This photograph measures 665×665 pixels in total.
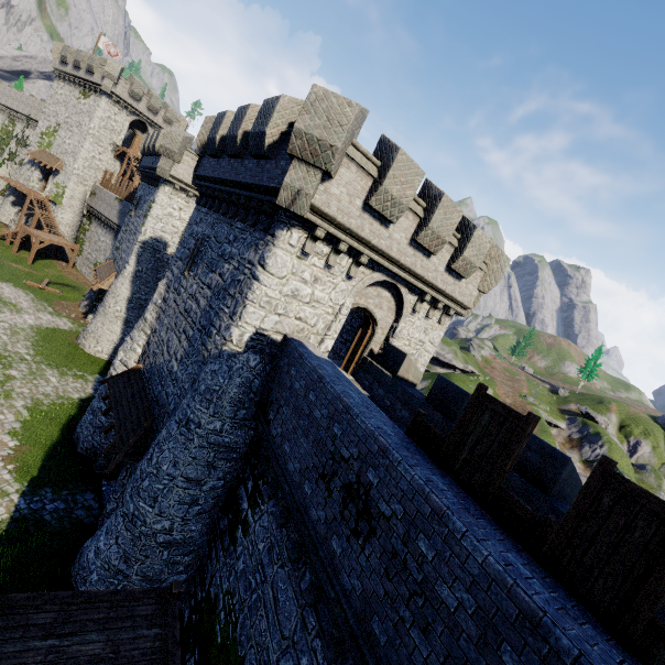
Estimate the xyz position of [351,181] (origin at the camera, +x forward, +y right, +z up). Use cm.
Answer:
(1024, 58, 446)

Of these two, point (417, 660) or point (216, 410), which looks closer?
point (417, 660)

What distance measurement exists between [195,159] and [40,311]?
710 inches

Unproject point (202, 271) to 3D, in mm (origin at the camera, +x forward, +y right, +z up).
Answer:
(14249, -5241, 2481)

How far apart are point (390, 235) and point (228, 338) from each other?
6.30 meters

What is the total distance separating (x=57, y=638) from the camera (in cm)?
762

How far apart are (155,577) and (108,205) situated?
135 feet

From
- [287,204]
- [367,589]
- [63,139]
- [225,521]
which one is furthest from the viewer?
[63,139]

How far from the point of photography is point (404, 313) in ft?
47.1

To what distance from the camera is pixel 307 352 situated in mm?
10217

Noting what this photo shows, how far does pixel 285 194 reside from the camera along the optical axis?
31.8ft

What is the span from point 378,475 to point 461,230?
1096 centimetres

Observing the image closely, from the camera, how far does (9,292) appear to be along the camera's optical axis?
2971 cm

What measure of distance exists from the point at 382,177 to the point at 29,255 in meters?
42.4

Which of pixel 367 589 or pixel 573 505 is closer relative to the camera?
pixel 573 505

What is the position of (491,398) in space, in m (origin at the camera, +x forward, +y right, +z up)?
(6.06, 2.76, -1.12)

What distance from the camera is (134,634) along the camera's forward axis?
829cm

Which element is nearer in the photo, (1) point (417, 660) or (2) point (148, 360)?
(1) point (417, 660)

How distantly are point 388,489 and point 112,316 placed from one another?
87.9 ft

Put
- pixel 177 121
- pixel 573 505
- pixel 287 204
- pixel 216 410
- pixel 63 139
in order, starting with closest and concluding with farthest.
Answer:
pixel 573 505 < pixel 287 204 < pixel 216 410 < pixel 63 139 < pixel 177 121

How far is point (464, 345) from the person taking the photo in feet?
245

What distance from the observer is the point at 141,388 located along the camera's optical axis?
15.0 m

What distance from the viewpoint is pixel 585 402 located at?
6344 centimetres
